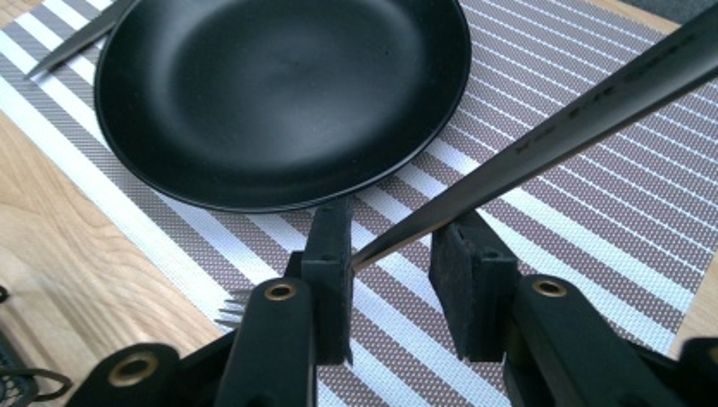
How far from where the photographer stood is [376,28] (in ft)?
0.778

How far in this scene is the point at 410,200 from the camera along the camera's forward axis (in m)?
0.198

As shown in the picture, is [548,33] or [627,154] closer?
[627,154]

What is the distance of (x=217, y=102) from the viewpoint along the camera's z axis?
0.222 metres

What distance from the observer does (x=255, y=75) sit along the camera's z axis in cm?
23.0

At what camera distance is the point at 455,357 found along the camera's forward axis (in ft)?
0.544

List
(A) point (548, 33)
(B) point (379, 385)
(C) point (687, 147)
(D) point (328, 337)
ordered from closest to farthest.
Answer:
(D) point (328, 337), (B) point (379, 385), (C) point (687, 147), (A) point (548, 33)

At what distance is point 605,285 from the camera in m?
0.174

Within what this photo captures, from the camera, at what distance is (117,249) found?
0.197 m

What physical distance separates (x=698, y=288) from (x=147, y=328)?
26.0 centimetres

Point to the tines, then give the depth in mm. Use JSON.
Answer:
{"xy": [233, 309], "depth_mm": 180}

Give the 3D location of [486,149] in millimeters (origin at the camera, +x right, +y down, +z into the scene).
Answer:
(71, -30, 209)

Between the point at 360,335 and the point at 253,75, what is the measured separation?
16.5 cm

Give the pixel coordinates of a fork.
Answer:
(548, 126)

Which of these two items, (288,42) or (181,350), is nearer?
(181,350)

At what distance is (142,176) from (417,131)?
0.137 meters

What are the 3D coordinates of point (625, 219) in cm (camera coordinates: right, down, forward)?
(13.5, 0.8, 18.7)

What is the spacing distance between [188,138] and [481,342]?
0.624 feet

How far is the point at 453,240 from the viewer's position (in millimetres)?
84
